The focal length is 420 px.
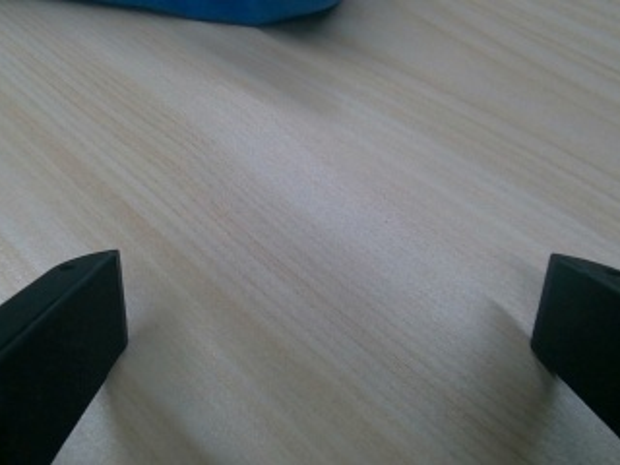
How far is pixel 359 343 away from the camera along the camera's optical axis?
97 millimetres

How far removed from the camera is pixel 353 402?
91 mm

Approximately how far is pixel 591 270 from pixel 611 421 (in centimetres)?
2.4

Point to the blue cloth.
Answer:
(214, 8)

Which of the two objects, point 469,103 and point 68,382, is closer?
point 68,382

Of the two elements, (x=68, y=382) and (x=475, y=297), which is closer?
(x=68, y=382)

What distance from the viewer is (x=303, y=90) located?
0.434 ft

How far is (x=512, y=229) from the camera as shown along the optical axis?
113 millimetres

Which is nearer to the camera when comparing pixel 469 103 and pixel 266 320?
pixel 266 320

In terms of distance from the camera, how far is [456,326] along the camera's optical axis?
10.0 centimetres

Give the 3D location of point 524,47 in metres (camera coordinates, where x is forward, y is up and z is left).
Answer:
(0.146, 0.063, -0.072)

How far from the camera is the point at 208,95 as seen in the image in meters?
0.13

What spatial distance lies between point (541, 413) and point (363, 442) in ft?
0.13

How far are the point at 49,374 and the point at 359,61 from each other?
0.407 ft

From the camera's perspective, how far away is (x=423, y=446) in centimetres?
8.8

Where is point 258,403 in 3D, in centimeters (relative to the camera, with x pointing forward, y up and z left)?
(9.0, -3.7, 1.1)

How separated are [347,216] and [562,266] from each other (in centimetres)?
5.0

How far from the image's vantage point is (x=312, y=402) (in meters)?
0.09
